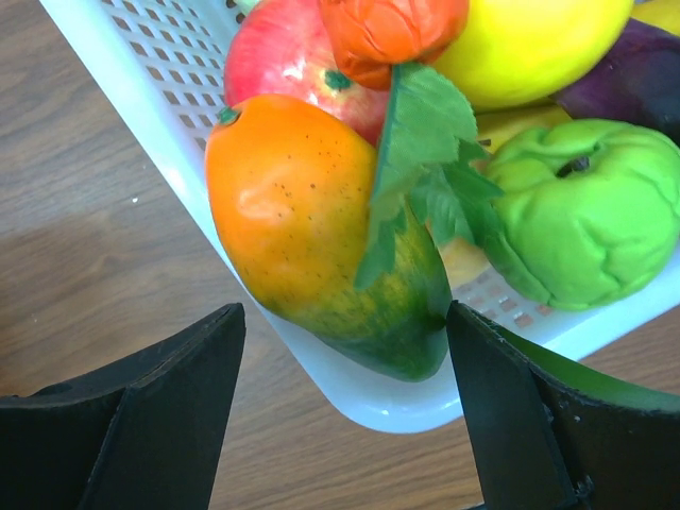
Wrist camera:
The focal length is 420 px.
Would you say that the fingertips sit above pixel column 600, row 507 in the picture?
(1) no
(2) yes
(2)
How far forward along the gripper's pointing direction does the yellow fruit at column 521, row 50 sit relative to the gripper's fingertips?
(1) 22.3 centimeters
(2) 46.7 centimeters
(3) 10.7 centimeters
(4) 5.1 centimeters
(4)
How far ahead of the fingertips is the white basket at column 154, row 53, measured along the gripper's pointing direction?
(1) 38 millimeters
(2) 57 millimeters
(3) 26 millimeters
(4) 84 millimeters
(4)
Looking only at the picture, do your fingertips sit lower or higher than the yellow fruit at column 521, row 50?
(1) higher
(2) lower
(2)
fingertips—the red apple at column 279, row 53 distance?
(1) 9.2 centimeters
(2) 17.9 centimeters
(1)
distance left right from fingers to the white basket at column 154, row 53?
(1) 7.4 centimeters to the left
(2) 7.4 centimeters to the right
(1)
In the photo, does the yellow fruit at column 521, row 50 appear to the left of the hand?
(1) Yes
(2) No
(2)
